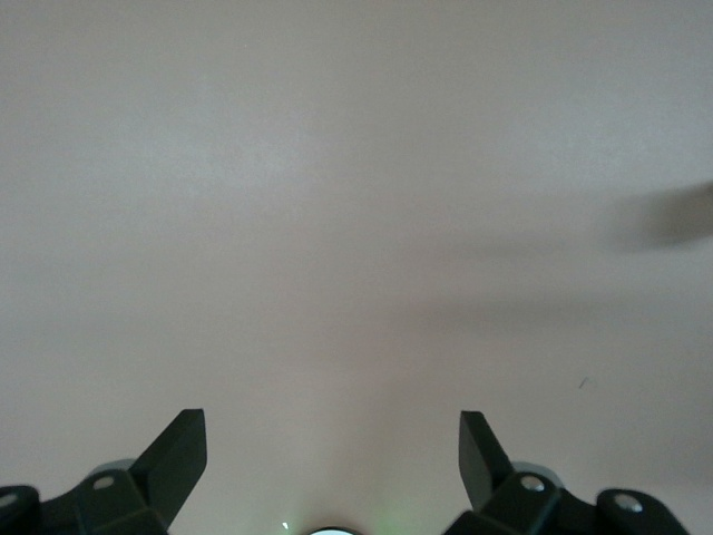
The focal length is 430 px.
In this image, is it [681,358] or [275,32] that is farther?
[681,358]

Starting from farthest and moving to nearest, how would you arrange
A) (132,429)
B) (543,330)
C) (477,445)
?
(132,429) > (543,330) > (477,445)

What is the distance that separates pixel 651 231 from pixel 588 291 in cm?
11.8

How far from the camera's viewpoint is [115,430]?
0.672 meters

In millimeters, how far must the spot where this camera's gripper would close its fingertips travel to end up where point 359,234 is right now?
461

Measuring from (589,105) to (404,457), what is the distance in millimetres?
573

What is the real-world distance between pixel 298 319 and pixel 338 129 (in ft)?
0.898

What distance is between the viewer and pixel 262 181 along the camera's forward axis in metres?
0.600

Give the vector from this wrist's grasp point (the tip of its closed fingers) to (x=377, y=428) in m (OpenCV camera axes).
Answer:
(0.037, 0.178, 0.497)

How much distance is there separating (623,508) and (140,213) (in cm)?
65.1

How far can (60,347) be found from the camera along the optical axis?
649 millimetres

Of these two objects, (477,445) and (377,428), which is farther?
(377,428)

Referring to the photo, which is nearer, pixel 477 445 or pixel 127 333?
pixel 477 445

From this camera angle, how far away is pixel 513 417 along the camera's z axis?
65.4cm

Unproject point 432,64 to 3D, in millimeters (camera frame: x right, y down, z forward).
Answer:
(97, -276, 570)

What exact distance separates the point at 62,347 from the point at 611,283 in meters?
0.818

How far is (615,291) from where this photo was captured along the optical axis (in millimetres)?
618

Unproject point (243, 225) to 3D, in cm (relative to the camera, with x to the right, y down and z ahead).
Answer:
(-16.5, -6.6, 61.2)

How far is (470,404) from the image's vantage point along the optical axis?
0.652m

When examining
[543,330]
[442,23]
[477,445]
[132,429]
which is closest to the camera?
[477,445]

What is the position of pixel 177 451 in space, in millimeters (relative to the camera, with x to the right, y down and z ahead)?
(-54, 53, 127)

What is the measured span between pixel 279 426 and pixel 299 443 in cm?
4.1

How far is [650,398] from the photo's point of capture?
645 millimetres

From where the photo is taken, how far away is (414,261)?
2.021ft

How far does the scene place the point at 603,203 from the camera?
1.958ft

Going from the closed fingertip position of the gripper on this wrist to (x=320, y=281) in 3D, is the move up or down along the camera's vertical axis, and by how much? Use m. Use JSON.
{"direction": "up", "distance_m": 0.049}

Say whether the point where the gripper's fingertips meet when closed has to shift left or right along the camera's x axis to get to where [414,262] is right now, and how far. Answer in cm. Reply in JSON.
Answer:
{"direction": "right", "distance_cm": 8.9}
